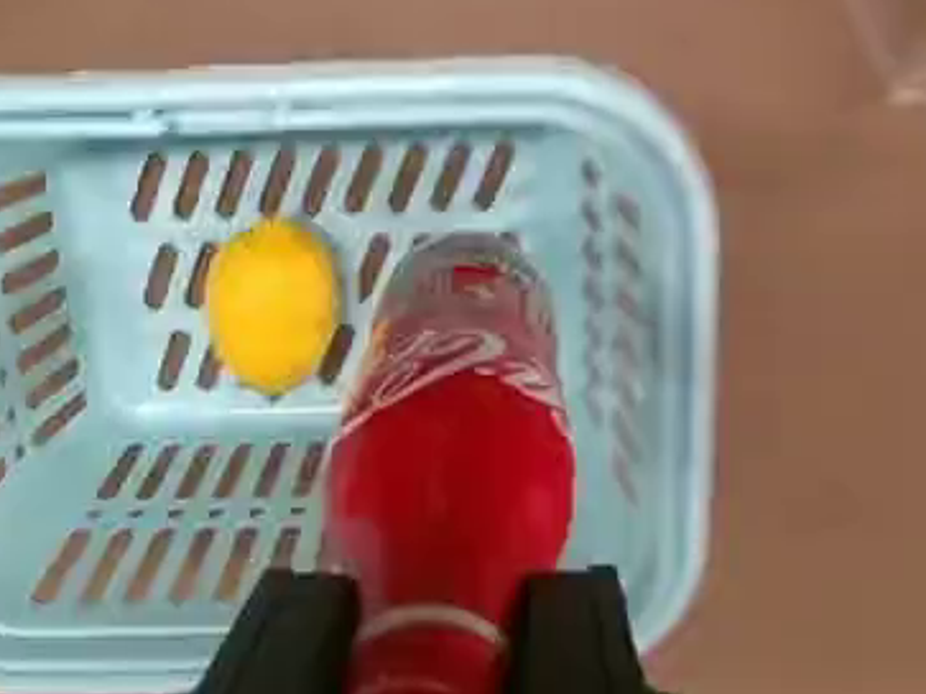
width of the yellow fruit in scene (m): 0.06
